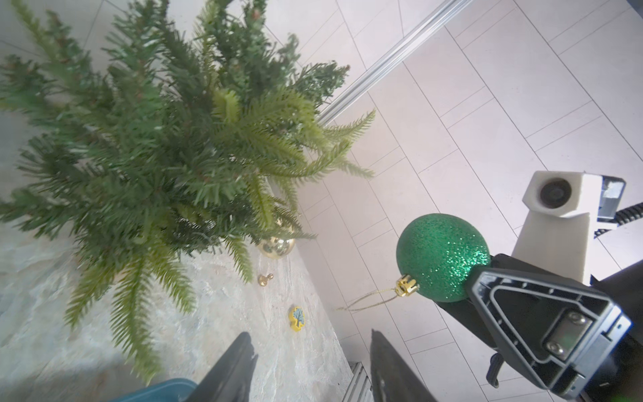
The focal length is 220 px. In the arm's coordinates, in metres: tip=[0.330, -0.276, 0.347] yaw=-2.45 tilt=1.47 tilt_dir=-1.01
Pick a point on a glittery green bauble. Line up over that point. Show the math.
Glittery green bauble: at (442, 256)
Going straight down, the gripper lands: below the picture
Offset right in the picture ~ 0.061 m
Offset up in the picture ~ 0.051 m
Picture right, in the arm's axes = (cos(yaw), sin(yaw)) = (cos(-2.45), sin(-2.45)) = (-0.770, -0.638)
Picture up, in the arm's axes = (-sin(yaw), cos(yaw)) = (0.638, -0.770)
Move = offset right * picture right + offset up * picture up = 0.061 * (-0.770, -0.638) + 0.051 * (0.638, -0.770) = (-0.014, -0.078) m
New position = tip + move = (0.330, -0.276) + (-0.014, -0.078) = (0.316, -0.354) m
Length of the move = sqrt((-0.014)**2 + (-0.078)**2) = 0.079 m
Already lined up (within 0.02 m)? 0.079 >= 0.02, so no
